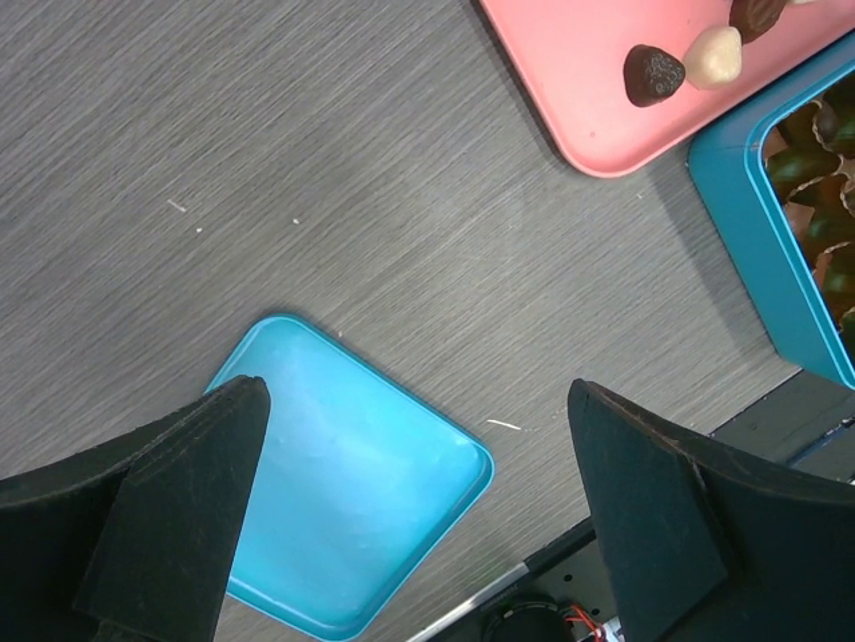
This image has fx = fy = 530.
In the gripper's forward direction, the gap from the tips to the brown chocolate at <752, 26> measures 22.9 cm.
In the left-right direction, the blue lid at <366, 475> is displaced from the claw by 3.7 cm left.
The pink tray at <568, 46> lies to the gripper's right.
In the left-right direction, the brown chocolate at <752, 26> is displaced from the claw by 18.6 cm right.
